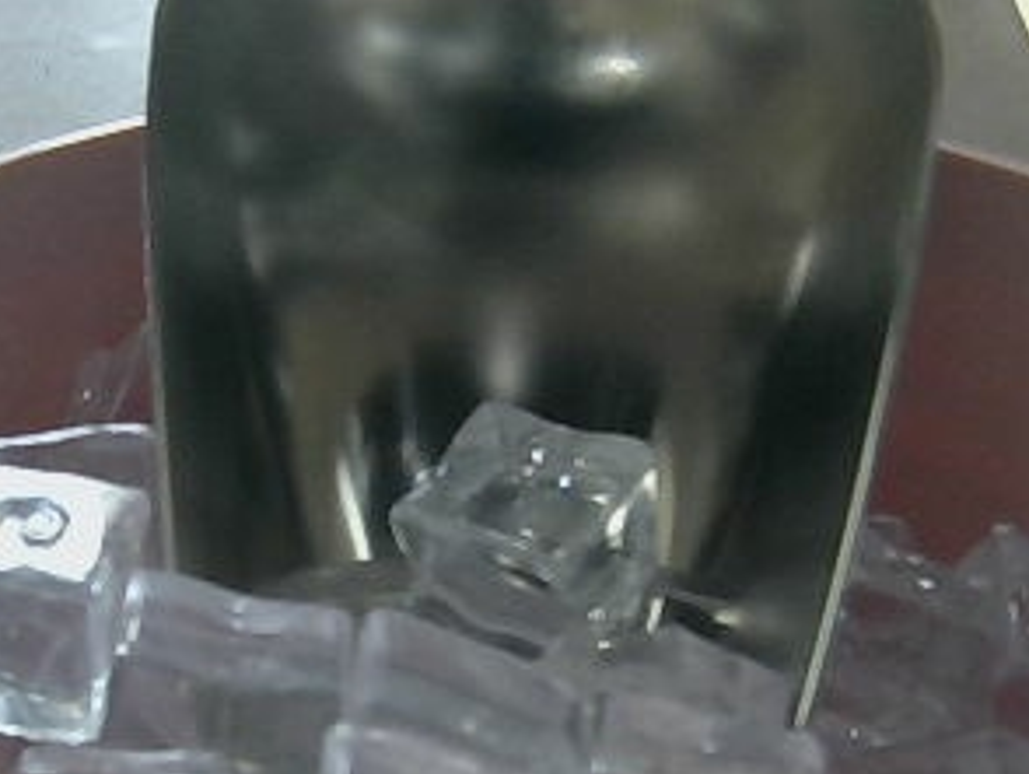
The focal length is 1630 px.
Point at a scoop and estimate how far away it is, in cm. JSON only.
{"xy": [537, 103], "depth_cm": 21.1}
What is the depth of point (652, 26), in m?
0.206
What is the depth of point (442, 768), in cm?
16.1
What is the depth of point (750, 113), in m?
0.208
